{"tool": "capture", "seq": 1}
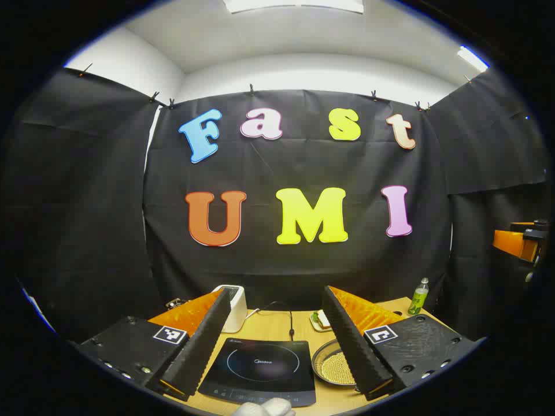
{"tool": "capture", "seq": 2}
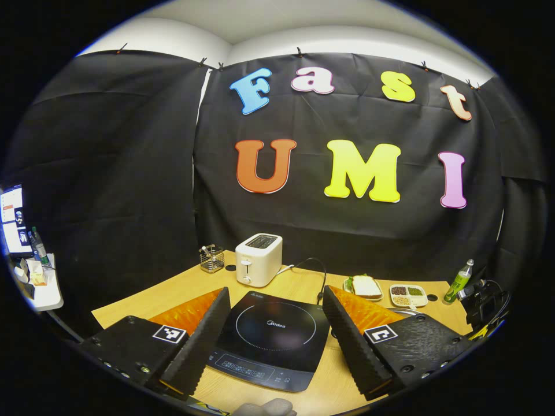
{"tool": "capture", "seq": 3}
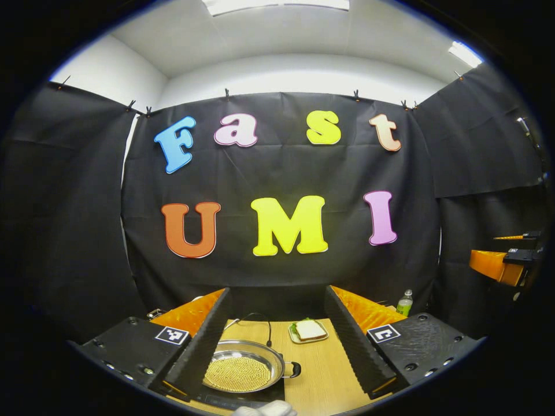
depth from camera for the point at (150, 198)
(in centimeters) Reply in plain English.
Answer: Approximately 76.0 cm.
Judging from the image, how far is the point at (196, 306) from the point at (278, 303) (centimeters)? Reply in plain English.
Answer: Straight line: 76.9 cm.
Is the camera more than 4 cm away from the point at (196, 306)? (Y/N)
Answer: Y.
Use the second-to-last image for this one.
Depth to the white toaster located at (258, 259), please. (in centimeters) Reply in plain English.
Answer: Depth: 54.9 cm.
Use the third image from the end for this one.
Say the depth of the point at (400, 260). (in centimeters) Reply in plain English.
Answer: Maybe 75.5 cm.
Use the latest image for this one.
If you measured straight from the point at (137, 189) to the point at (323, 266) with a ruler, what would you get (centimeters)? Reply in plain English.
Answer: ~101.4 cm
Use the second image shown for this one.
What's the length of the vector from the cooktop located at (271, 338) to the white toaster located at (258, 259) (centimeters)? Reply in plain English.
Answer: Estimated: 28.7 cm.
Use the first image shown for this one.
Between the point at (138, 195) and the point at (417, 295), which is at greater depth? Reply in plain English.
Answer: The point at (138, 195) is the farther one.
